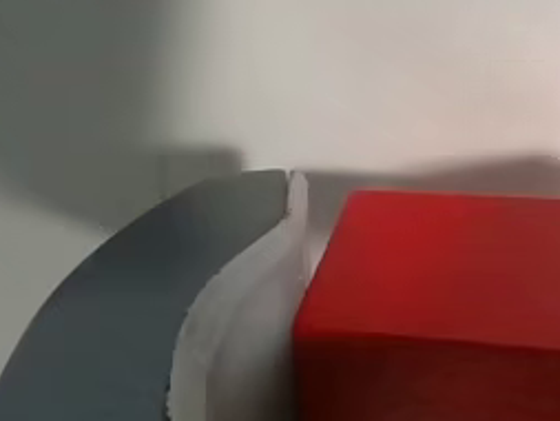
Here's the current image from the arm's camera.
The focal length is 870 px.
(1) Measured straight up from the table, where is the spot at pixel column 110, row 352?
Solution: Its height is 9.1cm.
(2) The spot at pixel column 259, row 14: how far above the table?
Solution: Its height is 0.0cm.
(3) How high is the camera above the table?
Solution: The camera is at 15.5cm.
